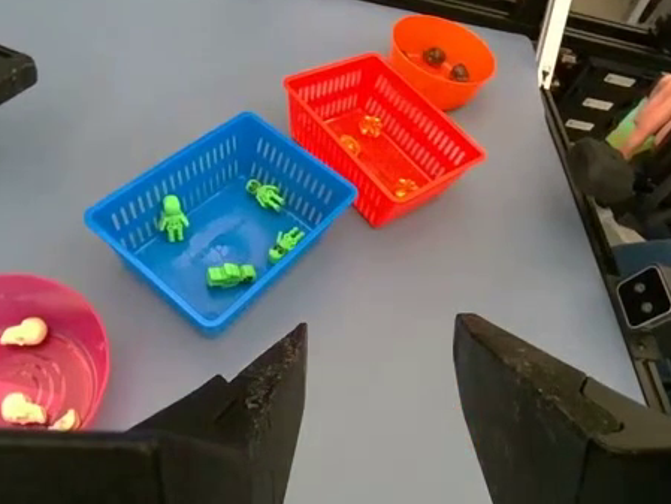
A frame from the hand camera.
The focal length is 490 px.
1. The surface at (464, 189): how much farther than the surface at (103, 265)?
About 130mm.
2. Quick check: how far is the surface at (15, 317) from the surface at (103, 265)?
Somewhere around 66mm.
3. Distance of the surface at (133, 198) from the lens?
Approximately 316mm.
